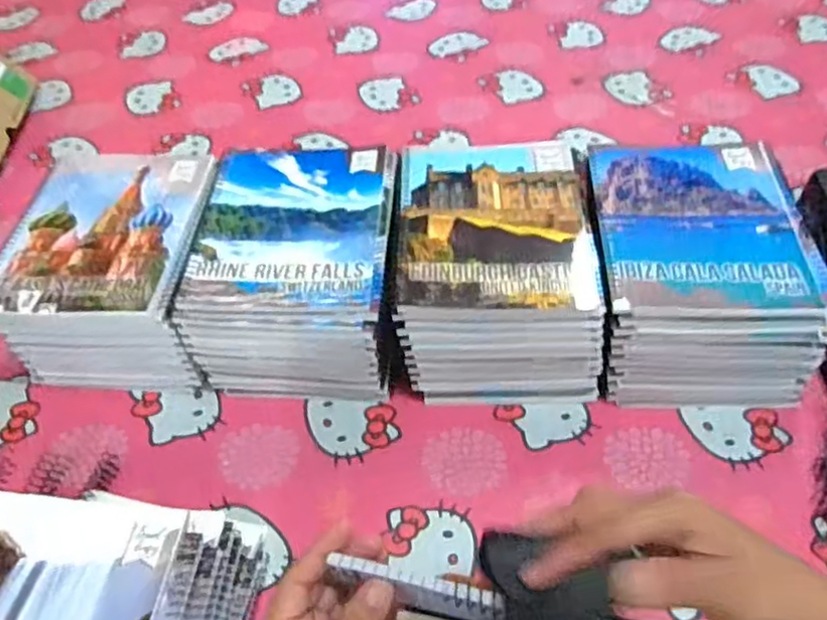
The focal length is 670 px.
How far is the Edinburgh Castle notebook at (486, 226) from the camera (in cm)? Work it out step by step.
Edges: (398, 238), (592, 238)
Real size ≈ 15.9 cm
Size in the image = 592 − 398 = 194 px
Depth = focal length × real size / size in the image = 670 × 15.9 / 194 = 54.9 cm
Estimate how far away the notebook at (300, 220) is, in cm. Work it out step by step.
Edges: (196, 234), (387, 234)
Real size ≈ 15.8 cm
Size in the image = 387 − 196 = 191 px
Depth = focal length × real size / size in the image = 670 × 15.8 / 191 = 55.4 cm
